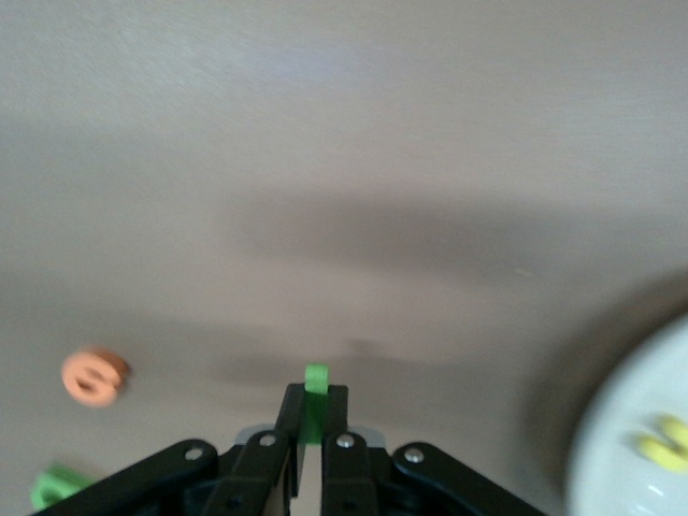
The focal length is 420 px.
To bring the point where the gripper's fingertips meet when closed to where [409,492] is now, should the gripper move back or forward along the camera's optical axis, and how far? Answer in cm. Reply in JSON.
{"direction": "back", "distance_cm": 6.0}

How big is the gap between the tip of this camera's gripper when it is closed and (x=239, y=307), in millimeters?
61

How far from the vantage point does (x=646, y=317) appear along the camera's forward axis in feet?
0.625

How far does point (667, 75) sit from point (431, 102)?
0.094 meters

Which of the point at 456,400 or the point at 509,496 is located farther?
the point at 456,400

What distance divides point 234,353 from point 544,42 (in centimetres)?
18.9

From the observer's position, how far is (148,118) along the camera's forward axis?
0.562 feet

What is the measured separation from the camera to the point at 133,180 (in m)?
0.178

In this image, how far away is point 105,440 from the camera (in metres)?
0.213

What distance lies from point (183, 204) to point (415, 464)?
139 mm

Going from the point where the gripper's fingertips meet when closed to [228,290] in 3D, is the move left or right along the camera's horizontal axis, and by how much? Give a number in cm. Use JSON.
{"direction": "left", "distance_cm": 4.3}

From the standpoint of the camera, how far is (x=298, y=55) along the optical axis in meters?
0.165

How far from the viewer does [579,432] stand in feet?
0.678

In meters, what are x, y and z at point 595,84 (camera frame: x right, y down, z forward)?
(0.100, -0.071, 0.166)

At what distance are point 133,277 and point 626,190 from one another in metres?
0.221

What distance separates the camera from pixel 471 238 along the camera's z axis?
18.3 cm

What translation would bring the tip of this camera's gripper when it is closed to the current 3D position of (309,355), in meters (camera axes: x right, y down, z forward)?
(-0.007, -0.014, 0.035)

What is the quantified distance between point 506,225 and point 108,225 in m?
0.176

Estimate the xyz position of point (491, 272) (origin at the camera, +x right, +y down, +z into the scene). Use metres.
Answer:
(0.065, 0.006, 0.187)

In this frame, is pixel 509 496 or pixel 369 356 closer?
pixel 509 496

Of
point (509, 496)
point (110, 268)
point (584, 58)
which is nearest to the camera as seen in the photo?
point (509, 496)

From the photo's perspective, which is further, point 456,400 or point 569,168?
point 456,400

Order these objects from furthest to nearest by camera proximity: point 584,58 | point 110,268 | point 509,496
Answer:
1. point 110,268
2. point 584,58
3. point 509,496

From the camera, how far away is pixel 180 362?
20.0cm

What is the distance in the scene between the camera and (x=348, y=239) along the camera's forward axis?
0.184 m

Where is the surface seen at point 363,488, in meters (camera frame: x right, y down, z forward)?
(0.004, 0.051, 0.092)

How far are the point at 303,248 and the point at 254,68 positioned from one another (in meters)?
0.077
